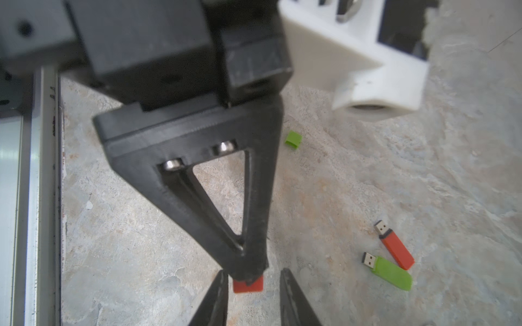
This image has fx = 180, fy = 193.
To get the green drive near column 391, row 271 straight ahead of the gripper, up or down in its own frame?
down
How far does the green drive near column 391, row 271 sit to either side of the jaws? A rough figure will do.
right by 152 mm
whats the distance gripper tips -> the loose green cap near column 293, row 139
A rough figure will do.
175 mm
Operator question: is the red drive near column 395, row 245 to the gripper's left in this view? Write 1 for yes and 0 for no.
0
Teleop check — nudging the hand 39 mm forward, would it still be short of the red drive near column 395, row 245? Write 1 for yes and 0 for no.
1
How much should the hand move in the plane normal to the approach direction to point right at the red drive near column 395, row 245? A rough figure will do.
right by 164 mm, then down by 77 mm
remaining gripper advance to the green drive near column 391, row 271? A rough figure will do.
74 mm
